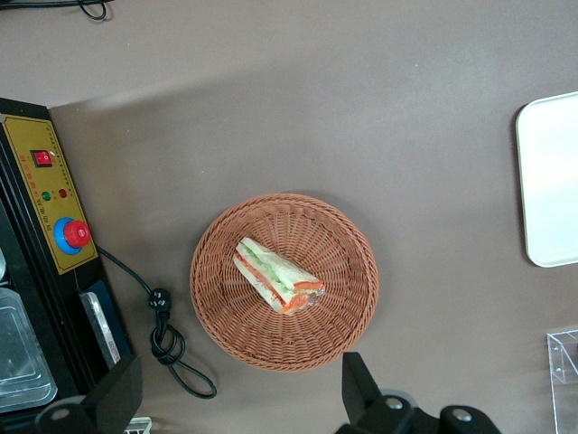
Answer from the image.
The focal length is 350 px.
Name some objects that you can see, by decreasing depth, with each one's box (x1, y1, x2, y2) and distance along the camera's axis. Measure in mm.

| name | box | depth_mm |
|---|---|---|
| brown wicker basket | [191, 193, 378, 372] | 559 |
| white tray | [517, 92, 578, 267] | 530 |
| sandwich | [233, 237, 325, 315] | 506 |

